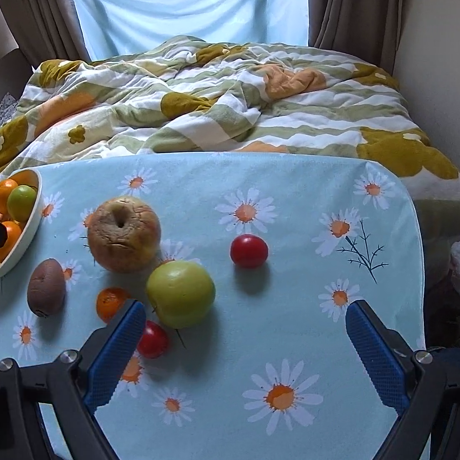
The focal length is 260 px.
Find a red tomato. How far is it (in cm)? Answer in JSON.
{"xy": [248, 251], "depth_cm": 21.7}
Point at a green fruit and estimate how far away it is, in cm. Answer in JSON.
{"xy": [179, 287], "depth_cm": 17.7}
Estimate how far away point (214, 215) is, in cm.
26.4
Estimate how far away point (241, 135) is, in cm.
59.7
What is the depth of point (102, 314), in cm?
19.0
